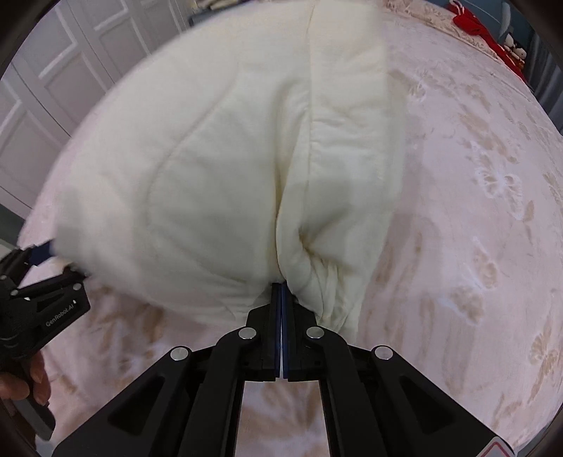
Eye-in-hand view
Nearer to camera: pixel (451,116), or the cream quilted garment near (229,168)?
the cream quilted garment near (229,168)
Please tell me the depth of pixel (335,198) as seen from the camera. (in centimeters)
11.5 cm
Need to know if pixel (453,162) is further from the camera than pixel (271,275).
yep
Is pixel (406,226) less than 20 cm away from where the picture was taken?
yep
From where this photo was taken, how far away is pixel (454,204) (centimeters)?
15.9 cm
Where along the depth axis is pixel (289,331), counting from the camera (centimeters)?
8.1 cm
